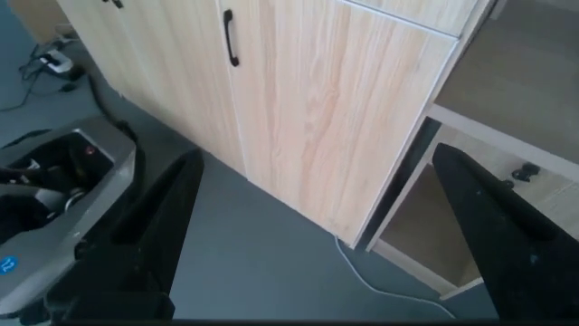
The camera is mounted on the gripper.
Estimate depth: the cabinet near (316, 91). Use centimetres. Round it. Leave out the unit.
=> 58
Guess how far the spot at (255, 27) is from the lens. Use centimetres. Round it. Leave out the unit.
=> 56
Which of these two is further from the camera: the spot at (479, 255), the spot at (199, 311)?
=> spot at (199, 311)
please estimate depth for the spot at (4, 127)
Use centimetres. Round it. Leave out the unit.
=> 120
